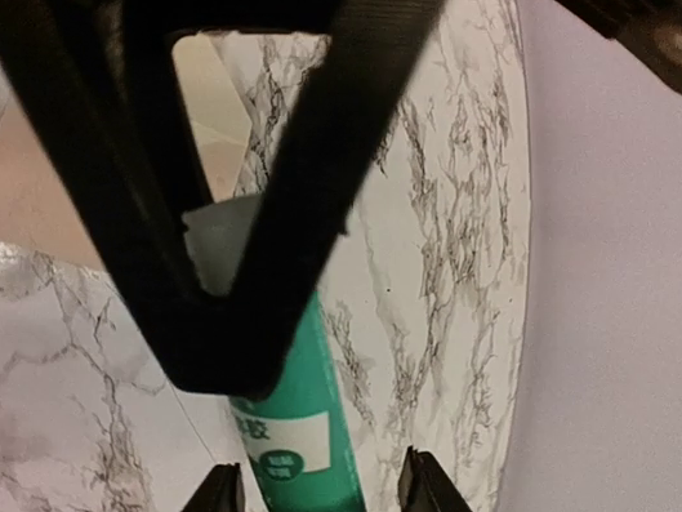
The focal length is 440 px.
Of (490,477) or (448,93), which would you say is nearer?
(448,93)

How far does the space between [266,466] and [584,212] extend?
1.868 ft

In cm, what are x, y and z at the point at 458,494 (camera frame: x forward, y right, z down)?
(7.6, 2.3, 4.6)

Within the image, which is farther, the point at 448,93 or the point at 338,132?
the point at 448,93

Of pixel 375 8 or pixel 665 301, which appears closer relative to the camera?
pixel 375 8

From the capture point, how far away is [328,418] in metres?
0.071

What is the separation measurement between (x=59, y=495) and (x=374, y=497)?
0.945ft

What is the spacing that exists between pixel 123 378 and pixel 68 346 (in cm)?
4.1

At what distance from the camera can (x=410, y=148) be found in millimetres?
409

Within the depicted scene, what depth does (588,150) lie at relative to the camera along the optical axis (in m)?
0.521

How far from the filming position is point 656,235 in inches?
17.71

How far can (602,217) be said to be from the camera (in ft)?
1.663

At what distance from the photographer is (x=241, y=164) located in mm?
300

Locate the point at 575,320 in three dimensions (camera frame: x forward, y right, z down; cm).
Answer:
(52.9, 31.0, 8.4)

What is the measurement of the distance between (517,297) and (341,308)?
29.3 cm

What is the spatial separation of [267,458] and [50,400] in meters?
0.223

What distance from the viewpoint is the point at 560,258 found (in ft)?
1.807

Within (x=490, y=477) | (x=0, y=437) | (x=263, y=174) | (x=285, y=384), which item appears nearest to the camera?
(x=285, y=384)

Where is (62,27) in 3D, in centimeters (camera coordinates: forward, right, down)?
(3.9, -3.1, -2.6)

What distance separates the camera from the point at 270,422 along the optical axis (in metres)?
0.069

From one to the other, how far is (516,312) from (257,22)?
54.1 centimetres

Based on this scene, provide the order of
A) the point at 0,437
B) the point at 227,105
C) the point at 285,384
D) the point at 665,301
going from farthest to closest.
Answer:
1. the point at 665,301
2. the point at 227,105
3. the point at 0,437
4. the point at 285,384

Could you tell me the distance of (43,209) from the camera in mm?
215
